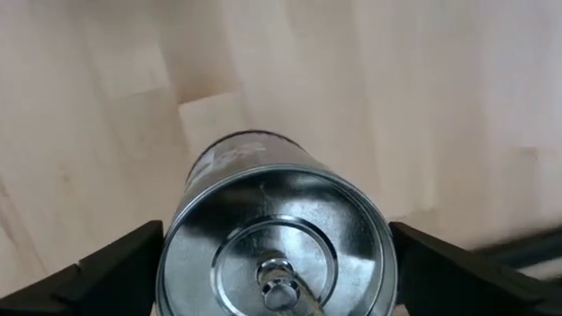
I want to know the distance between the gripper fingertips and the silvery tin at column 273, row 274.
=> 0.7 in.
